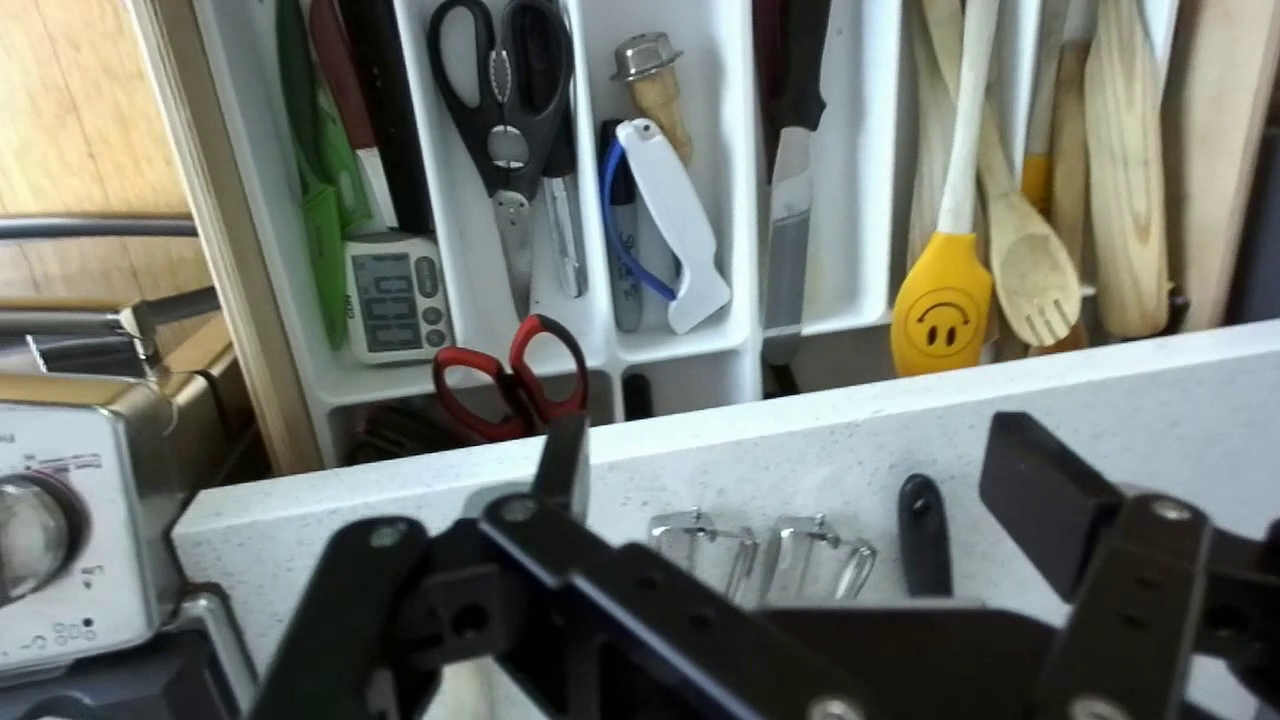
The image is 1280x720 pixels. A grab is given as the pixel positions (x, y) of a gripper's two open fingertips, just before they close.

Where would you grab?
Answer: [[659, 559], [702, 493]]

